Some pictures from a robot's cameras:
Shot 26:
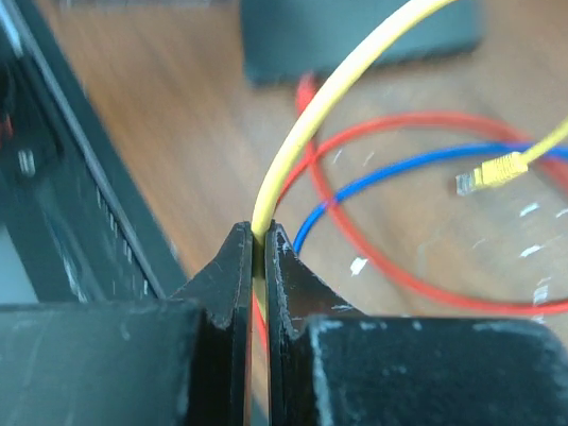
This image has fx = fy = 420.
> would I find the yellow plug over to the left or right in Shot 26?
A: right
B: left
A: right
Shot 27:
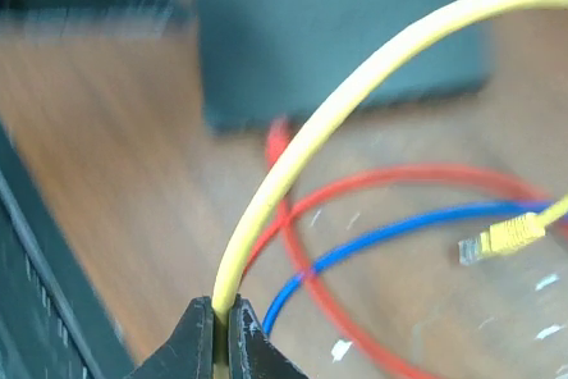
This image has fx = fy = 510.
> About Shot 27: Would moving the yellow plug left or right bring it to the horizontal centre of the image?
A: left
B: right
A: left
